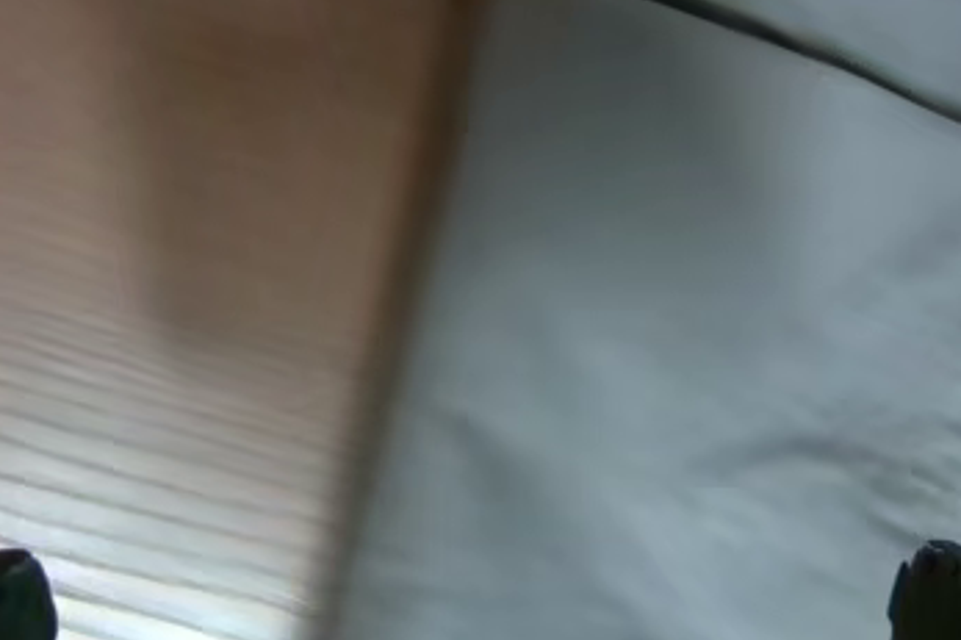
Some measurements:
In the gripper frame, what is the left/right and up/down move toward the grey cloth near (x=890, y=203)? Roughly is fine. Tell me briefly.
The gripper should go 0.12 m right and 0.02 m down.
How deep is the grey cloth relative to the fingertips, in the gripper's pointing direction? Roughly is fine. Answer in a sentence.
Measured along the approach axis, the fingertips are short of the grey cloth by 0.17 m.
